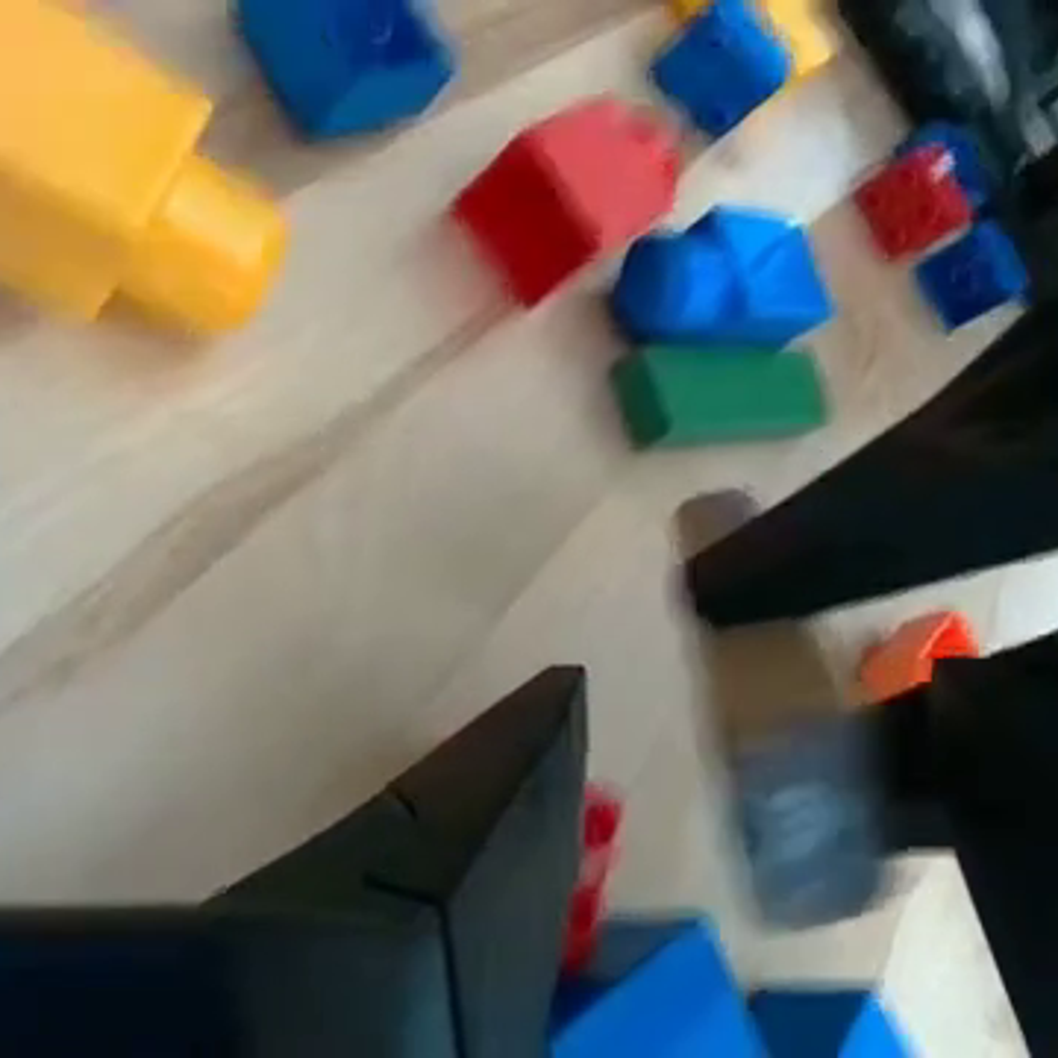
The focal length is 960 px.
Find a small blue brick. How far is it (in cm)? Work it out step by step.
Position in the image: (974, 277)
Endpoints: (952, 244), (991, 306)
Size in pixels = √((991 − 952)² + (306 − 244)²) = 73 px
Real size ≈ 3.0 cm
Distance = focal length × real size / size in pixels = 960 × 3.0 / 73 = 39.5 cm
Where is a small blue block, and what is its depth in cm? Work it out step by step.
Position in the image: (351, 54)
Endpoints: (263, 69), (454, 69)
Size in pixels = 454 − 263 = 191 px
Real size ≈ 4.0 cm
Distance = focal length × real size / size in pixels = 960 × 4.0 / 191 = 20.1 cm
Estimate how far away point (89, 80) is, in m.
0.142
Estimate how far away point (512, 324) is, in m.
0.229
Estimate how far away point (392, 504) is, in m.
0.191
